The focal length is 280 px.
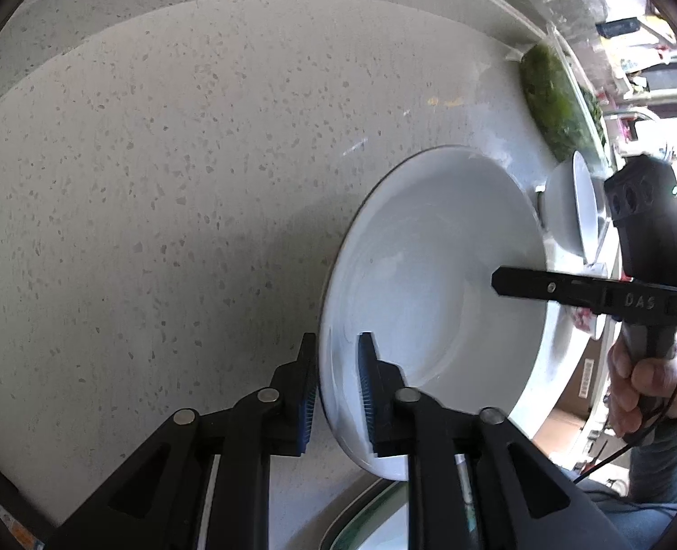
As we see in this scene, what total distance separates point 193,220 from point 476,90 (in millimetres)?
270

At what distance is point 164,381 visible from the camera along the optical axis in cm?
10.5

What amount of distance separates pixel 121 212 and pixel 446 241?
16.8cm

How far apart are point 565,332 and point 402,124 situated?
44.1 cm

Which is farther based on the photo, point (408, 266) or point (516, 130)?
point (516, 130)

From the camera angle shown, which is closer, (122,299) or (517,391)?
(122,299)

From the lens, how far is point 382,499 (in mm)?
161

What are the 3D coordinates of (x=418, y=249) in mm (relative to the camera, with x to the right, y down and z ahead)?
(43, -14, 146)

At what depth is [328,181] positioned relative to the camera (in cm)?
13.9

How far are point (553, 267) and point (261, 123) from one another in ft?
1.23

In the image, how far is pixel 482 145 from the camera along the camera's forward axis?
201mm

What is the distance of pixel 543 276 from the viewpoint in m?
0.14

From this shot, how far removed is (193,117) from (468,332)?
20.3 cm

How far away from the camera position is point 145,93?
0.09m

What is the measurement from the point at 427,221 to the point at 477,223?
0.03 meters

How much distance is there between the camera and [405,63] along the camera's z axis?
0.532ft

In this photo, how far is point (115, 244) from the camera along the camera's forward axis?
0.09 meters

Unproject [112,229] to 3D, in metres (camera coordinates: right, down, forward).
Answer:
(-0.101, -0.020, 0.092)

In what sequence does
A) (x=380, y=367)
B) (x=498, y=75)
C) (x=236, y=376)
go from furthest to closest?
(x=498, y=75)
(x=236, y=376)
(x=380, y=367)

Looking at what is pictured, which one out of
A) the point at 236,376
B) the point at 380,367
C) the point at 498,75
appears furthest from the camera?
the point at 498,75

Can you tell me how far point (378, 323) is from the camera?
0.465 ft

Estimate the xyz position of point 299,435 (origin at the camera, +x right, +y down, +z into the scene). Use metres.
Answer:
(-0.011, 0.043, 0.066)
